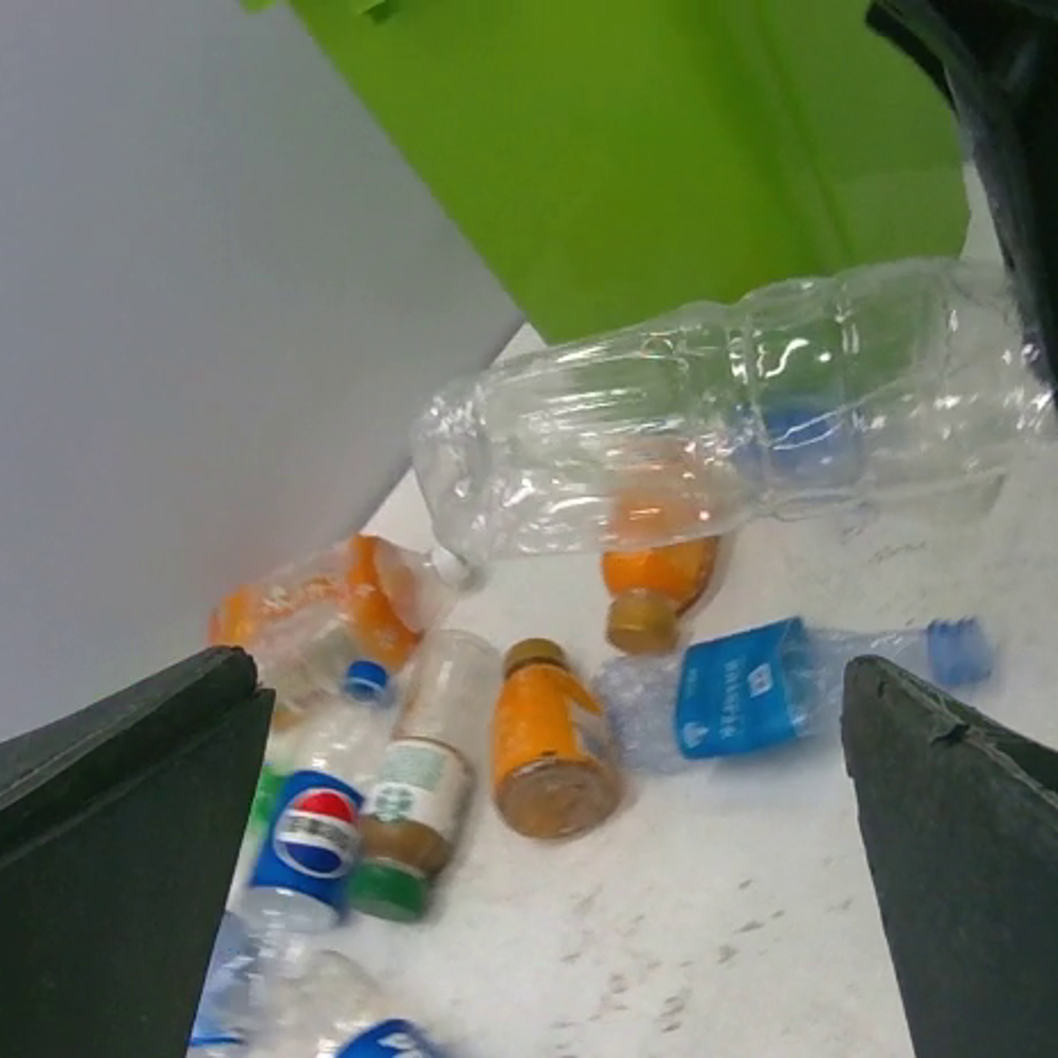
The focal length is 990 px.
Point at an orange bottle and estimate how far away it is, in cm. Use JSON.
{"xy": [555, 774], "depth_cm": 50.3}
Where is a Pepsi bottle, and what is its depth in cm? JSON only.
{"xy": [306, 853], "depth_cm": 55.5}
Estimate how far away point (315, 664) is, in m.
0.67
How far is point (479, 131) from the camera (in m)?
0.54
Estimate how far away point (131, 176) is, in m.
0.67
